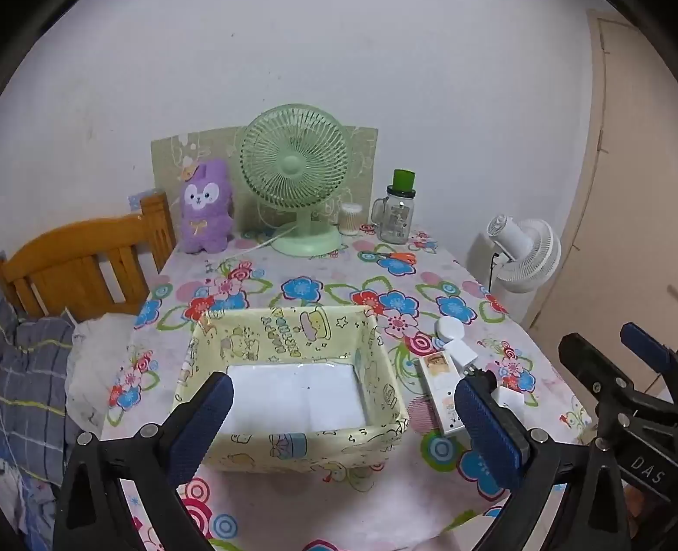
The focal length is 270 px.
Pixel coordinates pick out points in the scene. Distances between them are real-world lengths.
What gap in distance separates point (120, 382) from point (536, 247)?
43.16 inches

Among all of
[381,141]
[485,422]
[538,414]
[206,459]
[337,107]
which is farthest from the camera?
[381,141]

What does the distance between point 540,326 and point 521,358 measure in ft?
3.715

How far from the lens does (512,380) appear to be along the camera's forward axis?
1.056 feet

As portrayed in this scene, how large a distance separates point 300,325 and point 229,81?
0.598 m

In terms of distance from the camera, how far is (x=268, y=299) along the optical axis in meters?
0.455

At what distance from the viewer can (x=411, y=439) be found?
255 mm

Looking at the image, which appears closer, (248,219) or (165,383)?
(165,383)

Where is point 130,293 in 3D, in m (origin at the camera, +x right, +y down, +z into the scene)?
(-0.650, 0.041, 0.643)

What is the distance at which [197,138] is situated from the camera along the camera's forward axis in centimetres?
53.0

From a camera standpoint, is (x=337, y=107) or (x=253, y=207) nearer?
(x=337, y=107)

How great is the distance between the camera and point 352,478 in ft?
0.703

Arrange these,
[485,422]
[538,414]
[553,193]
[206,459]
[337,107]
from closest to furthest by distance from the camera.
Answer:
[485,422], [206,459], [538,414], [337,107], [553,193]

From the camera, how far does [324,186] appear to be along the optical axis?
48.3 centimetres

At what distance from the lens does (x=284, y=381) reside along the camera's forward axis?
304mm

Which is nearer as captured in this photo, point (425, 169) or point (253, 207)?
point (253, 207)

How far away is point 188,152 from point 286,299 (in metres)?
0.462

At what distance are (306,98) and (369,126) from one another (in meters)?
0.181

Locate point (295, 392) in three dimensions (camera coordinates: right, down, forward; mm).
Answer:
(-53, 138, 293)

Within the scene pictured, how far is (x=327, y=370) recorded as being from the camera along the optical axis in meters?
0.322

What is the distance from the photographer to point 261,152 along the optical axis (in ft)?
1.412

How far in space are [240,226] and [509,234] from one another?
31.71 inches

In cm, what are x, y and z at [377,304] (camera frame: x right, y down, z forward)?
(6.7, 5.0, 46.1)
